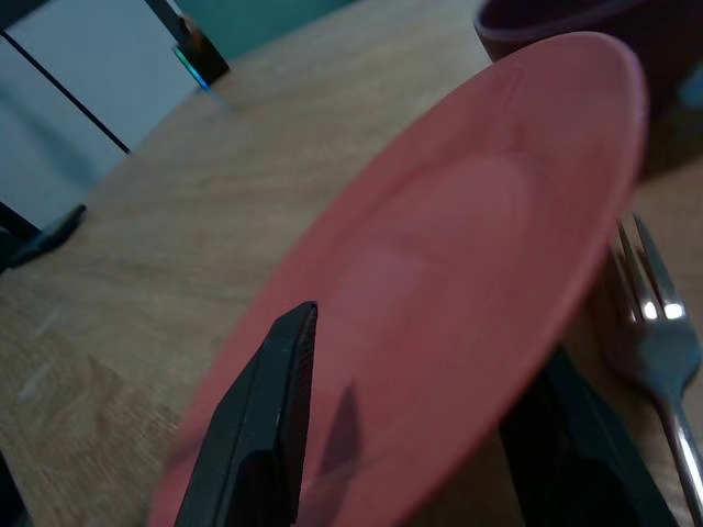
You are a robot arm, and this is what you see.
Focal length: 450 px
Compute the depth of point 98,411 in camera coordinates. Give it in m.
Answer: 0.269 meters
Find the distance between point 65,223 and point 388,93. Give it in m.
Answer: 0.510 meters
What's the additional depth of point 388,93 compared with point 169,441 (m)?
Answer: 0.133 meters
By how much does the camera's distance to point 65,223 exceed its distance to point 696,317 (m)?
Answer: 0.493 meters
